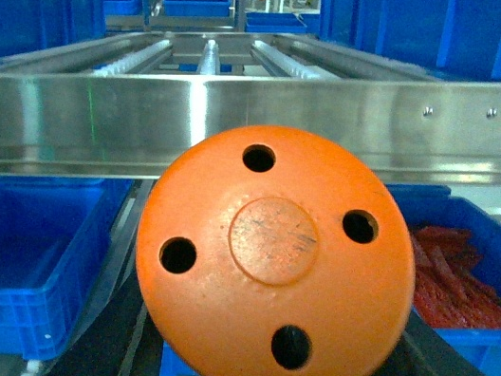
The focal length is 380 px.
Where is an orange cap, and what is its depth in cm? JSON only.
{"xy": [273, 250], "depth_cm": 6.4}
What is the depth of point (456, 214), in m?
0.988
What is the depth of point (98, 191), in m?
1.033
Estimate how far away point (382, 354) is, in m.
0.063
